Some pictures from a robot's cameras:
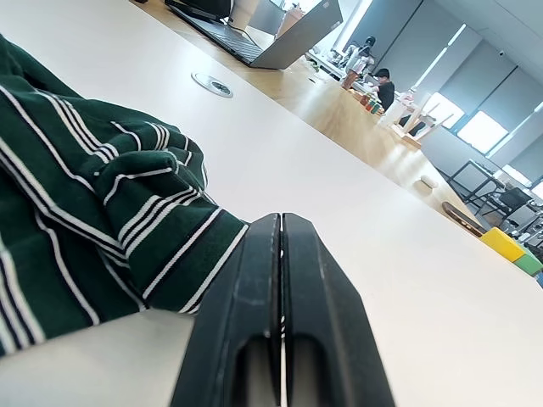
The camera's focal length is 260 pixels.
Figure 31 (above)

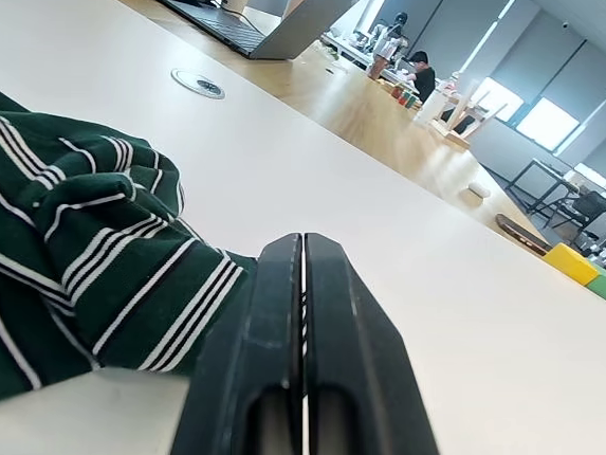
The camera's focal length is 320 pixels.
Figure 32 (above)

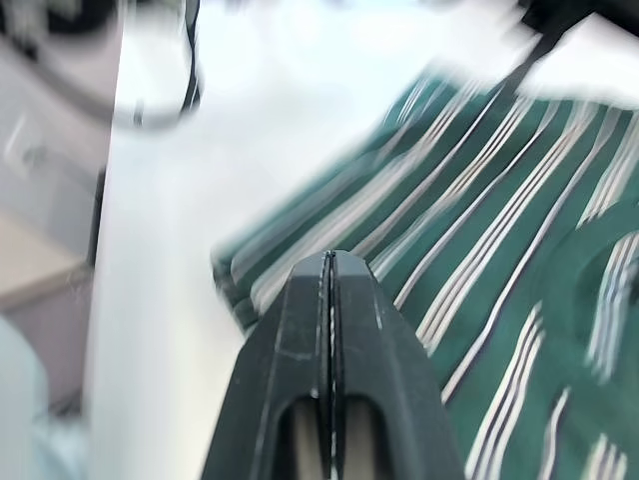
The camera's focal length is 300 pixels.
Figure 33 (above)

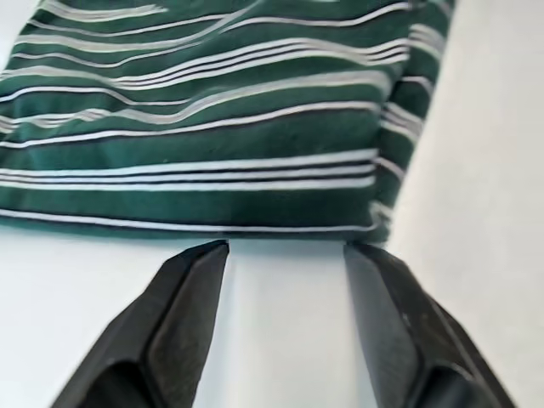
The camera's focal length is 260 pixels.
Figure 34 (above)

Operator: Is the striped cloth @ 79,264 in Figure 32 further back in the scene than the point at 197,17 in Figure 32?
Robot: no
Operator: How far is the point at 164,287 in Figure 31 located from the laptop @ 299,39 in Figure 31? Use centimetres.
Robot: 74.6
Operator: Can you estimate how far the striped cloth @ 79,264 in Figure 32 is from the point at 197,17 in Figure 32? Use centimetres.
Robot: 67.1
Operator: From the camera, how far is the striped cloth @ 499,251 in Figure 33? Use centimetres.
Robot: 17.5
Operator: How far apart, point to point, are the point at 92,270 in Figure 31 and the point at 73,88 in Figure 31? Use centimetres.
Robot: 17.1
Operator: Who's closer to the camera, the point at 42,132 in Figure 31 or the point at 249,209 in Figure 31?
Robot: point at 42,132 in Figure 31
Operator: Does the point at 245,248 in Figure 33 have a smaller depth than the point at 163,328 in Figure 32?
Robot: no
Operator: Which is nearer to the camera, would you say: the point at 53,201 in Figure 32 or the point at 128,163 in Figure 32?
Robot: point at 53,201 in Figure 32
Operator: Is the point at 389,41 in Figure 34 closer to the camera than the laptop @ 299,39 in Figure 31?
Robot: yes
